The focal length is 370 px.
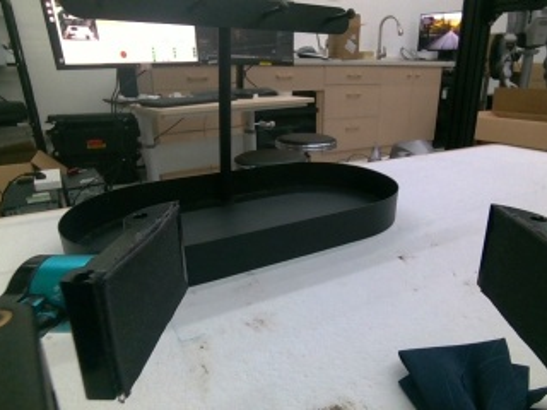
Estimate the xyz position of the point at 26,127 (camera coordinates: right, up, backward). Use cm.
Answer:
(-168.5, 53.2, -262.9)

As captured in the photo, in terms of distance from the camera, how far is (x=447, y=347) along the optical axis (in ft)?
0.562

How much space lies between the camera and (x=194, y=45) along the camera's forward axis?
180.6 cm

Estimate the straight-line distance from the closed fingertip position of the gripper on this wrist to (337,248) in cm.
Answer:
19.1

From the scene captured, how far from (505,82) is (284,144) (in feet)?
8.408

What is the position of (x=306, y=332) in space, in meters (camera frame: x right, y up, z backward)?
(0.019, -0.071, -0.205)

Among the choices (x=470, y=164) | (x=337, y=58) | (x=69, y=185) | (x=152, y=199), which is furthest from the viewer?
(x=337, y=58)

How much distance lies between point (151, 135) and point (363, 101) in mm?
2094

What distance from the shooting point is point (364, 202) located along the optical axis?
1.284 ft

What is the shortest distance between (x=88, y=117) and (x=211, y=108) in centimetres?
153.1

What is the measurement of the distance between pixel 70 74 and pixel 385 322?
324.4 cm

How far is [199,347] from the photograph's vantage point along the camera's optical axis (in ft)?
0.644

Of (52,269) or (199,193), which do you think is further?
(199,193)

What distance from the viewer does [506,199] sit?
15.68 inches

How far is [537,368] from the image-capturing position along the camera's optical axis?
0.172 metres

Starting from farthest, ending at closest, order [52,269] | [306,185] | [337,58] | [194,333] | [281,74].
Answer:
[337,58] → [281,74] → [306,185] → [194,333] → [52,269]

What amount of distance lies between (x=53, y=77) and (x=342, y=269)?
319.5 cm

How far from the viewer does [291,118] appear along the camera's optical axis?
285.8 cm

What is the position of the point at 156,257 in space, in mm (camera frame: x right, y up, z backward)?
(-25, -11, -83)

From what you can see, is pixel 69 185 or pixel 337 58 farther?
pixel 337 58

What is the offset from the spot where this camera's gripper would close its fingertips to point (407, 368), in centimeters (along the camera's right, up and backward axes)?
(4.4, -6.7, -5.1)

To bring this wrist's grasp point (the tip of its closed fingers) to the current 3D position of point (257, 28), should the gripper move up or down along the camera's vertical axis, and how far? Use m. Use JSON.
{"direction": "up", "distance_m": 0.167}

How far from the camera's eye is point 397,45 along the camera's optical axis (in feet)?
11.609

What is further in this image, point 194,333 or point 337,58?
point 337,58

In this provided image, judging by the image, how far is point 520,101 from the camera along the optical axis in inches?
84.01

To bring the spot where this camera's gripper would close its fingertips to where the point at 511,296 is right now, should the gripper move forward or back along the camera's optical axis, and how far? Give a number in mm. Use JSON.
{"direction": "back", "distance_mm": 30}

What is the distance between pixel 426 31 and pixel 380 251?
398.9 centimetres
